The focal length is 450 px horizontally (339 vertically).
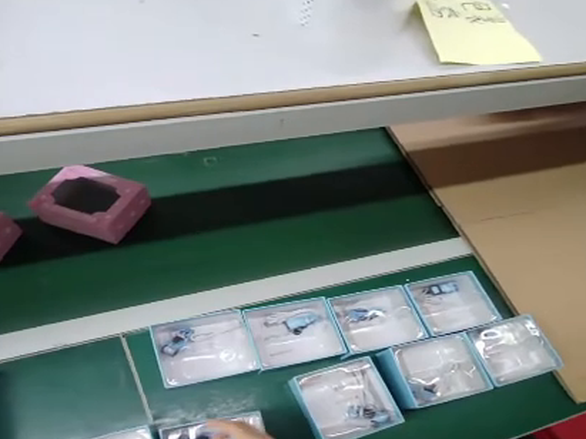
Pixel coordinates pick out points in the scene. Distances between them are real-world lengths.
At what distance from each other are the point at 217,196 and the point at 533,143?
737mm

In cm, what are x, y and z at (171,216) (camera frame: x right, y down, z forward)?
(-21.6, -0.2, 82.7)

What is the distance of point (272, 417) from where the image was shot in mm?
598

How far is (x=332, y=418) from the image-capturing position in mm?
586

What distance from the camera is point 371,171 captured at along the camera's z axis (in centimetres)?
93.5

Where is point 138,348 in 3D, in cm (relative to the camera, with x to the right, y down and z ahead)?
(-23.3, 25.7, 64.4)

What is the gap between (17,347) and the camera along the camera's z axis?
0.642 metres

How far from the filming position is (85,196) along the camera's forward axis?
746mm

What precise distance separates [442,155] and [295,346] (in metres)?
0.633

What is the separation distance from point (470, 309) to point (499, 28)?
0.518 meters

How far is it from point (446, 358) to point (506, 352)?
0.374ft

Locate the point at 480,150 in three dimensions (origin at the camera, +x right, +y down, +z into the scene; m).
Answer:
(0.409, -0.189, 1.022)

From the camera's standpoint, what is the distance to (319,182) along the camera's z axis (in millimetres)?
907

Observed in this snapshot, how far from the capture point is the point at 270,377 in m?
0.645

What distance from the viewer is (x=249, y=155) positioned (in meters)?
0.944

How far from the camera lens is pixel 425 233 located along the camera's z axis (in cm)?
87.3
